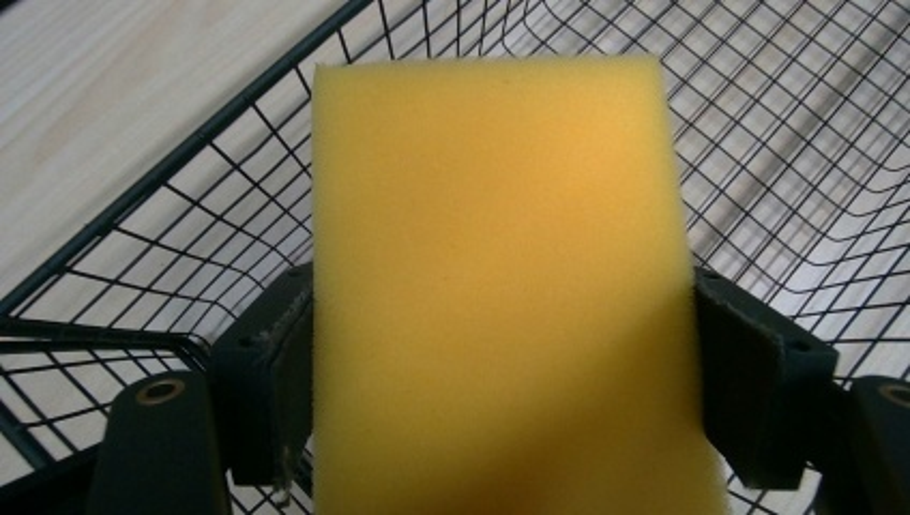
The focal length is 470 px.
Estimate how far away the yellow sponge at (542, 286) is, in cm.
8.2
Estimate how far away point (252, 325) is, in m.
0.070
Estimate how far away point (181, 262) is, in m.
0.166
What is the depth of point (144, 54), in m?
0.182
